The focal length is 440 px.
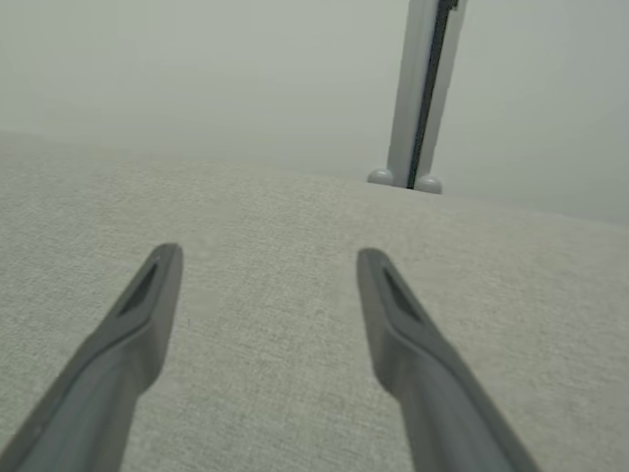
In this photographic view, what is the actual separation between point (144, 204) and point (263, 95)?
39.5 cm

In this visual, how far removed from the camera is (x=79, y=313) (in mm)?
236

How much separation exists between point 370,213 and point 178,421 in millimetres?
216

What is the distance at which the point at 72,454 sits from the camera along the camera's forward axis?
5.8 cm

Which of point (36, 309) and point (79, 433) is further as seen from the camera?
point (36, 309)

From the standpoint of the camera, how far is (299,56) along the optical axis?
0.64 metres

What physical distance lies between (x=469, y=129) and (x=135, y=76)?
21.57 inches

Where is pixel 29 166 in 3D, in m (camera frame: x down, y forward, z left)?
(-0.069, 0.405, 0.281)

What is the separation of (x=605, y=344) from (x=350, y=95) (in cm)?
49.0

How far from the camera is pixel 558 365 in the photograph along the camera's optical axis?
22.7 centimetres

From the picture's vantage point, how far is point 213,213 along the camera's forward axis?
0.34m

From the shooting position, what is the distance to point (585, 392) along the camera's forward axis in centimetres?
21.5

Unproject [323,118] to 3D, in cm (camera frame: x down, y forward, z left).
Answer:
(-18.0, 67.3, -1.3)

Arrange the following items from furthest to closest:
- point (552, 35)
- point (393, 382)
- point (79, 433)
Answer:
point (552, 35), point (393, 382), point (79, 433)

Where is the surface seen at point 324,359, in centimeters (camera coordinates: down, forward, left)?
(6.1, 22.0, -0.5)

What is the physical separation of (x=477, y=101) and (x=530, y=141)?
0.292ft

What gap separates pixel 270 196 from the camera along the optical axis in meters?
0.37

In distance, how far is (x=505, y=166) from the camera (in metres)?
0.64

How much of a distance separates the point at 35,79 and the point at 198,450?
0.89 metres

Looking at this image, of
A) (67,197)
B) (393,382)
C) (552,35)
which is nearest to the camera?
(393,382)

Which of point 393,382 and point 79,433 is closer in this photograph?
point 79,433

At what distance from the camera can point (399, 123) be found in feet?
2.13

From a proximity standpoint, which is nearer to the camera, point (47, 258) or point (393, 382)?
point (393, 382)
